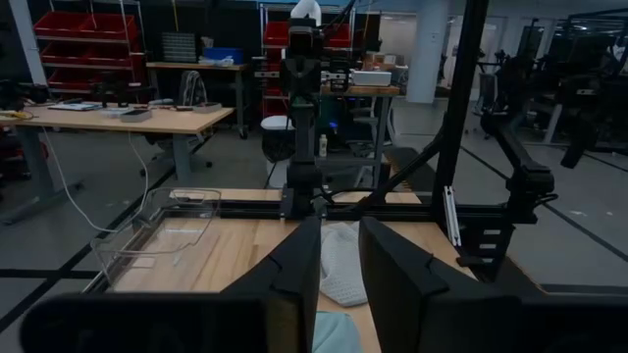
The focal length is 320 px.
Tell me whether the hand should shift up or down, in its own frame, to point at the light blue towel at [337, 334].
down
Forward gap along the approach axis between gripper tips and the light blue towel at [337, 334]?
~268mm
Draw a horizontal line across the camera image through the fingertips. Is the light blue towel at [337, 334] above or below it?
below
